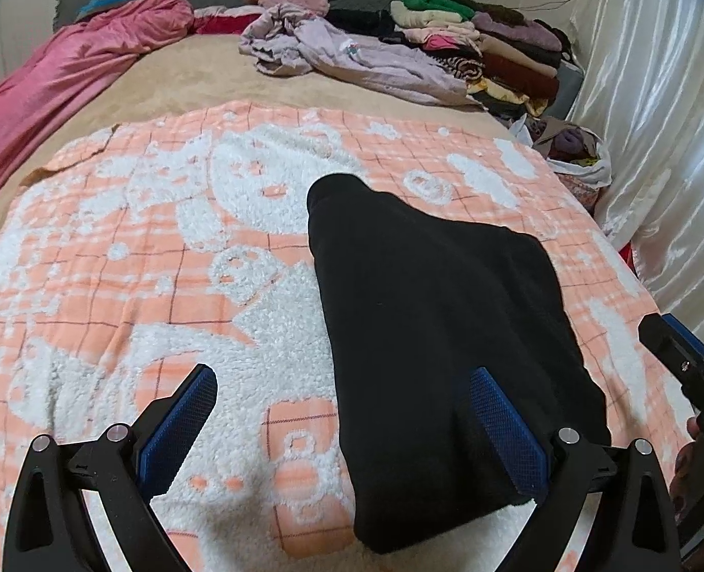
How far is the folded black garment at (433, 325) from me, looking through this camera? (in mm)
183 mm
